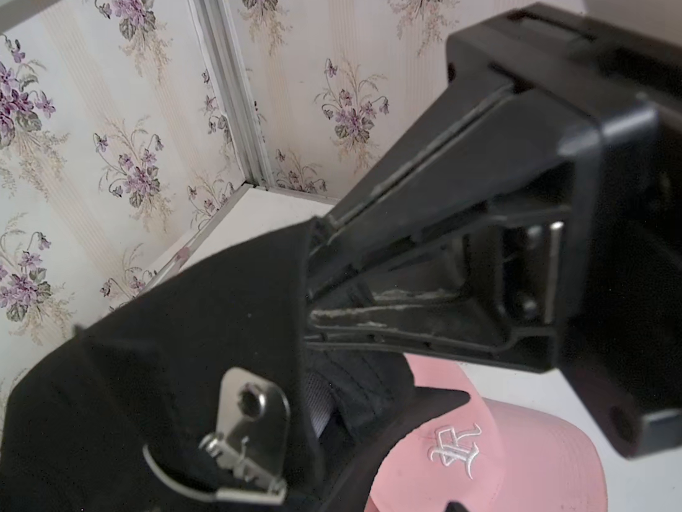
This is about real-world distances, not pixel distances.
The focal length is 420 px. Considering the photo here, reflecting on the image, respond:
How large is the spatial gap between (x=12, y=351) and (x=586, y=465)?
2.096ft

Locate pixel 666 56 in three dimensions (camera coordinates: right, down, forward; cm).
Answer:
(6.2, -3.6, 9.1)

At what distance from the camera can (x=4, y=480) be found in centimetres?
12.8

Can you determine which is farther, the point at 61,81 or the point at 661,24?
the point at 61,81

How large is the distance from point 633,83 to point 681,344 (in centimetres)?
4.9

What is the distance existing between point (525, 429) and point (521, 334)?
0.351 m

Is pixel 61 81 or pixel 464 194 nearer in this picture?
pixel 464 194

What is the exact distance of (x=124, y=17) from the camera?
54.3cm

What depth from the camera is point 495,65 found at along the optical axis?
11.0 centimetres

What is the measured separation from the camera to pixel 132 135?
0.592m

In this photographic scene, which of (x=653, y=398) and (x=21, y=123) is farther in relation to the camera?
(x=21, y=123)

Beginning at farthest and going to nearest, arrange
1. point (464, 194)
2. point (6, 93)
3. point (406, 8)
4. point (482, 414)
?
point (406, 8)
point (6, 93)
point (482, 414)
point (464, 194)

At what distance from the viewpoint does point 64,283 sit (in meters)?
0.534

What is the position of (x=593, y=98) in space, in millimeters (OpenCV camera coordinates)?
(46, -27, 85)

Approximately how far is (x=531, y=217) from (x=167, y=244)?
69.0 centimetres

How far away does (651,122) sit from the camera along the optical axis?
0.079 metres

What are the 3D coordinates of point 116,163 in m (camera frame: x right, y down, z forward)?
(-0.323, -0.121, 0.575)

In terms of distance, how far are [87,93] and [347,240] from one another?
1.860 feet

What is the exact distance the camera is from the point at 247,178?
2.745 ft

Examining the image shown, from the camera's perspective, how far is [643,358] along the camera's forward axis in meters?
0.094

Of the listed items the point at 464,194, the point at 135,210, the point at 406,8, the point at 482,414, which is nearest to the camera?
the point at 464,194

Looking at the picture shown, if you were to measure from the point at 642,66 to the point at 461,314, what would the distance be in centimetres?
6.3

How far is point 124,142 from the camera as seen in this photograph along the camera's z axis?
58.2 cm
